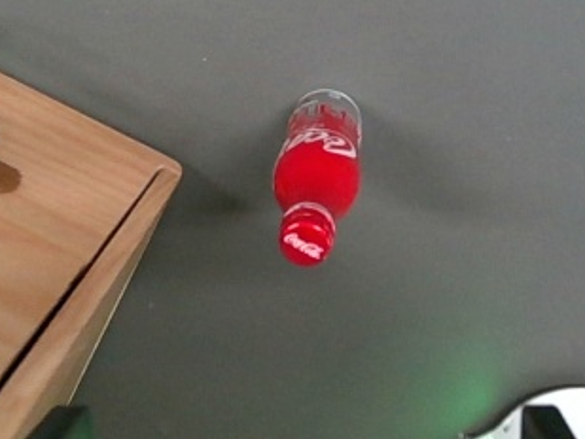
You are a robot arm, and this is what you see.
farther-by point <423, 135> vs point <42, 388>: 21cm.
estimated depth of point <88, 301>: 38cm.
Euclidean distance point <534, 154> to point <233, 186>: 23cm.
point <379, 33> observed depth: 50cm.
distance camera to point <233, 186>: 57cm.
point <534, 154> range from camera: 54cm.
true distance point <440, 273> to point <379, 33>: 20cm.
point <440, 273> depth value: 59cm.
